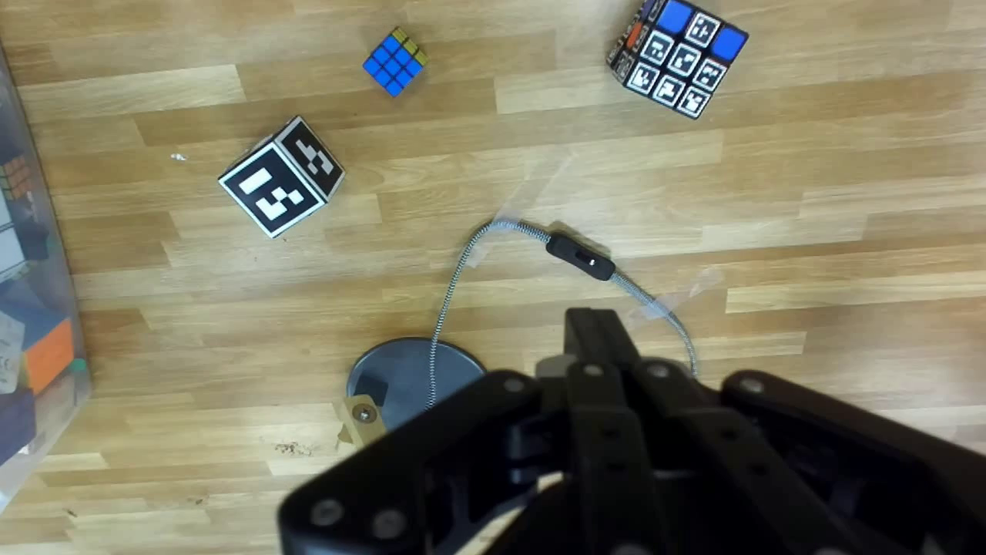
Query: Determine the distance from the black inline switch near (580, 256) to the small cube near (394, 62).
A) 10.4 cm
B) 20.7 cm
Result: B
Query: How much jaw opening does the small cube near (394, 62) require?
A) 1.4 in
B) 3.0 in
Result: A
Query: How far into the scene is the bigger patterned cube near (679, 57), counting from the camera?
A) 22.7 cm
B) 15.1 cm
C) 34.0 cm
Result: C
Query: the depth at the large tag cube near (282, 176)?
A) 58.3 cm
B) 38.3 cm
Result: B
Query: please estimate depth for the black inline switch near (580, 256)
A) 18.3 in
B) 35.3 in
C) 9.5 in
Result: A
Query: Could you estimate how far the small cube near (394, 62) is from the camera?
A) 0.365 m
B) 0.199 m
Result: A
